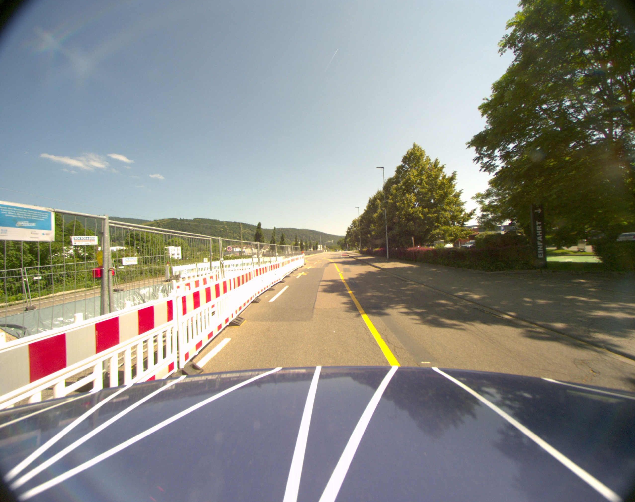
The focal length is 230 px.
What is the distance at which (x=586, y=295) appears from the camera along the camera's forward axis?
20.0ft

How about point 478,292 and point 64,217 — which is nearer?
point 478,292

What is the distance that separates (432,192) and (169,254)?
2234 centimetres

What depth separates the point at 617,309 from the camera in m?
4.98

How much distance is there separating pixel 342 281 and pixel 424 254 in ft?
25.9

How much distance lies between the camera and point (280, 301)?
301 inches

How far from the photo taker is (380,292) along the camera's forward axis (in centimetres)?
843

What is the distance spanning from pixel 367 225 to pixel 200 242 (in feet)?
113

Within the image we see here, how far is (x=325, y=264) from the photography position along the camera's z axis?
2334cm

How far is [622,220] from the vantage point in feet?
29.3

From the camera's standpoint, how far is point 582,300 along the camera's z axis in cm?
571

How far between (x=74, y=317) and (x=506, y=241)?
67.8ft

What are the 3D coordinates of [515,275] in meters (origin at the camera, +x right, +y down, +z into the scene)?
(8.30, 1.03, 9.36)

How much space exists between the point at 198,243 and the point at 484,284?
9737 mm

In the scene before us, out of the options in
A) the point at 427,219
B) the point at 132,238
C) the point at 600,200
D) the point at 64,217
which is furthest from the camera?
the point at 64,217

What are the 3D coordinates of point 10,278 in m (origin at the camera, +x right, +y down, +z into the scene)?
(-18.77, 1.70, 13.93)

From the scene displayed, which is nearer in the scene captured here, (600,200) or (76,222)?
(600,200)

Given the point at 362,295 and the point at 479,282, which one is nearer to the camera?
the point at 362,295

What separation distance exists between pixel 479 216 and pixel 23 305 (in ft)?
127

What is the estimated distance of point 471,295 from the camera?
7229 millimetres

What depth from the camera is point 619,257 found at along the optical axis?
7.58 metres

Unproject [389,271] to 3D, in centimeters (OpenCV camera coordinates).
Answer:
(470, 137, 1474)

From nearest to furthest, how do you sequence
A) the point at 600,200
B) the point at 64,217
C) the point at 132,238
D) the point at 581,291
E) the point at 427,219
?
the point at 132,238 → the point at 581,291 → the point at 600,200 → the point at 427,219 → the point at 64,217
